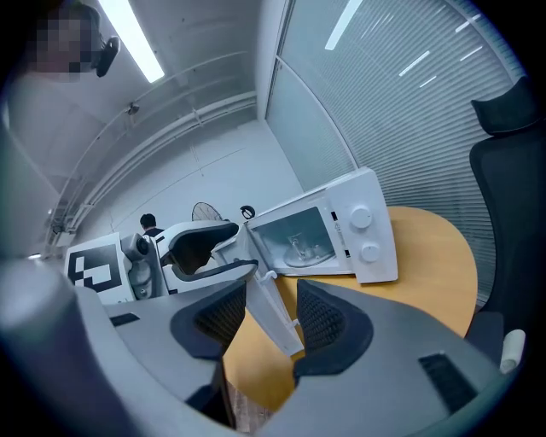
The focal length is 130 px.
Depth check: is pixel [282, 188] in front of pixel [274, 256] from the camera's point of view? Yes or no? no
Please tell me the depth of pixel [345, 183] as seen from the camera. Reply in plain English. In this image, the depth of pixel [345, 183] is roughly 7.9 in.
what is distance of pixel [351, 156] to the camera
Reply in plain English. Pixel [351, 156] sits 32.5 in from the camera.
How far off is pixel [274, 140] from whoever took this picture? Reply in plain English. Pixel [274, 140] appears at a camera distance of 75.0 in.
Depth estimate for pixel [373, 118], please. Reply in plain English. The distance between the lens and pixel [373, 118] is 20.8 in.
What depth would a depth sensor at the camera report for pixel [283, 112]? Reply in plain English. The camera is separated from pixel [283, 112] by 51.5 in.
